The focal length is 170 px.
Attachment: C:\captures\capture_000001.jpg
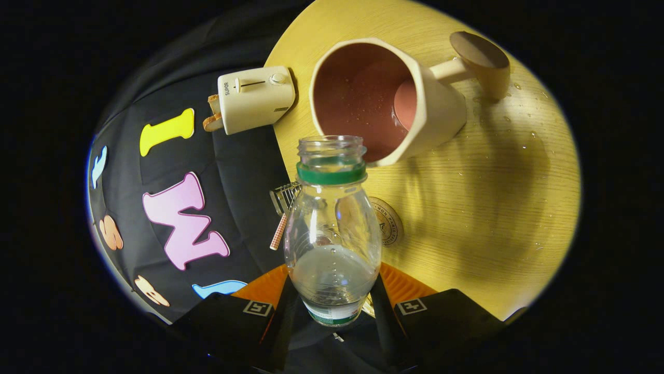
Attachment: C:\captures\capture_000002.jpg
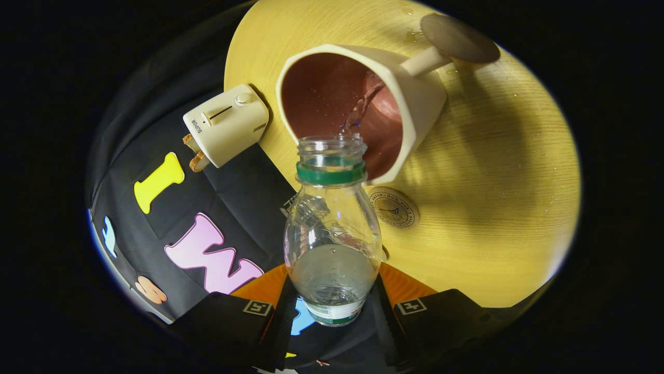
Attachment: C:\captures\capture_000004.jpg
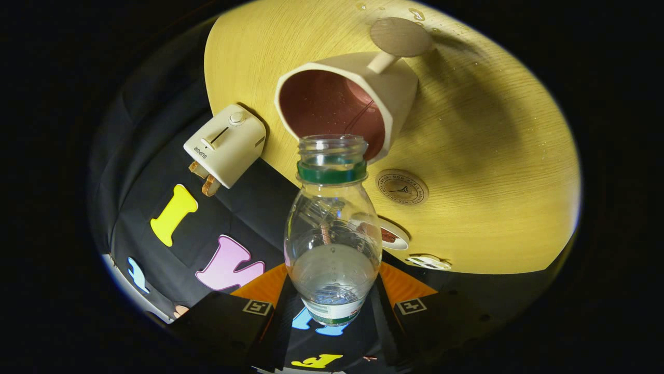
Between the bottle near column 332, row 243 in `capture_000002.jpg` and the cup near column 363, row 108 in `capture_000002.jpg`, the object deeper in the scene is the cup.
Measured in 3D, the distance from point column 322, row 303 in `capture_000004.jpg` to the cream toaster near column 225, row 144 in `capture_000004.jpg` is 0.334 m.
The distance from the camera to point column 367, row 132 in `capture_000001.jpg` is 0.126 m.
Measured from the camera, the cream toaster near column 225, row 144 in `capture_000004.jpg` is 0.267 m away.
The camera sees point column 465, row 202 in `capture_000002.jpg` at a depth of 0.160 m.
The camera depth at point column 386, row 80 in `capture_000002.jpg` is 0.040 m.
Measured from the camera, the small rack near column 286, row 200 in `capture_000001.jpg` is 0.359 m away.
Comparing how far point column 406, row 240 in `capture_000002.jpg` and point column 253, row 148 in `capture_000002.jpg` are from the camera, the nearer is point column 406, row 240 in `capture_000002.jpg`.
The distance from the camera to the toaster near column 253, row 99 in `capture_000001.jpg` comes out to 0.243 m.
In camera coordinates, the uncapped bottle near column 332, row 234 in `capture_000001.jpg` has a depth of 0.074 m.
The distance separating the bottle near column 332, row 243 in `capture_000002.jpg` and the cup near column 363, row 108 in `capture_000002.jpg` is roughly 0.133 m.
